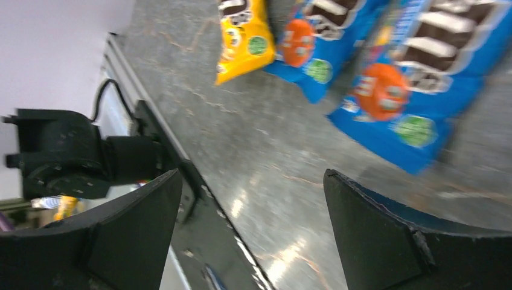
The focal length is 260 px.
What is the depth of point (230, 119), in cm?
25.6
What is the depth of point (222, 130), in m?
0.265
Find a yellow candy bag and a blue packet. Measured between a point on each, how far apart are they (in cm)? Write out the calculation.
Yellow candy bag: pixel (247, 54), depth ~ 20.2 cm
Blue packet: pixel (443, 39), depth ~ 11.7 cm
Offset across the image ~ 9.4 cm
Depth offset = 20.2 - 11.7 = 8.5 cm
Total distance = sqrt(offset across the image**2 + depth offset**2) = sqrt(9.4**2 + 8.5**2) = 12.7 cm
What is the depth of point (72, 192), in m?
0.260
